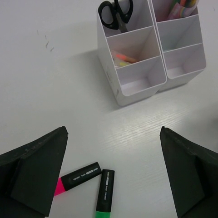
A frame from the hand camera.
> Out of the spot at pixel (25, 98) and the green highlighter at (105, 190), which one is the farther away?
spot at pixel (25, 98)
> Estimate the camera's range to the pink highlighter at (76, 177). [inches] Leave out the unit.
13.1
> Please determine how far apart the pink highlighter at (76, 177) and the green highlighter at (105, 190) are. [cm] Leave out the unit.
5.9
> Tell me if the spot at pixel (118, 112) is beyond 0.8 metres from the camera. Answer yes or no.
no
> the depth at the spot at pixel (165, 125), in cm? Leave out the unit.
38.5
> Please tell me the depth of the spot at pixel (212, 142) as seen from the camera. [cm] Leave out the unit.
38.1
